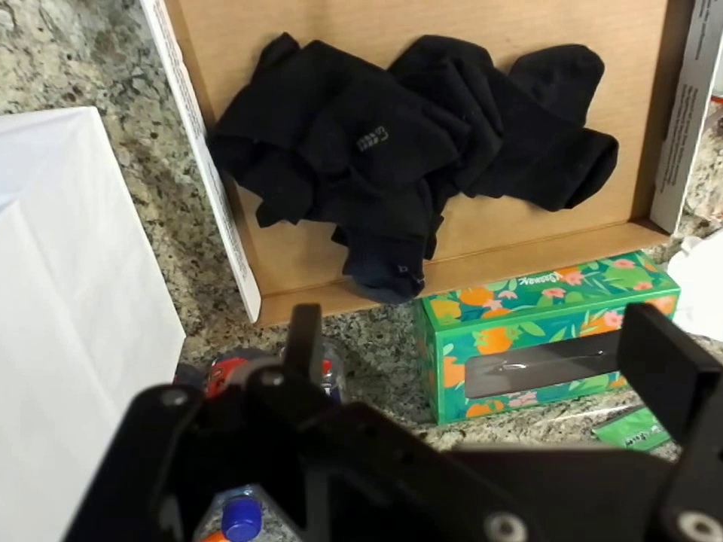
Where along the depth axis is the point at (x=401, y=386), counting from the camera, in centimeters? 59.5 cm.
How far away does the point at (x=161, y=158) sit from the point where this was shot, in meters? 0.439 m.
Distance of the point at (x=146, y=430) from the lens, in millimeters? 98 mm.
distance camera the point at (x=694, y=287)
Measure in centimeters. 57.6 cm.
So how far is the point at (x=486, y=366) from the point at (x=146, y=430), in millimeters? 430 mm.
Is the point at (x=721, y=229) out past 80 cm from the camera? No.
